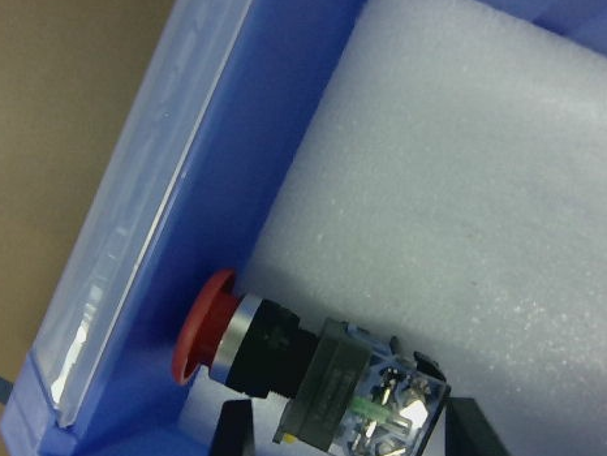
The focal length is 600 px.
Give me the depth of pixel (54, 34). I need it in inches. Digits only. 9.1
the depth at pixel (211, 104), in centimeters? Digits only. 16.5
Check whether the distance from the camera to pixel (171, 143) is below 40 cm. Yes
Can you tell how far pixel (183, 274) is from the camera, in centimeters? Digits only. 18.2
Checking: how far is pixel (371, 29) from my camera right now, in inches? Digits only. 7.9
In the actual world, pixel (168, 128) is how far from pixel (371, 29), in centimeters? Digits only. 7.8
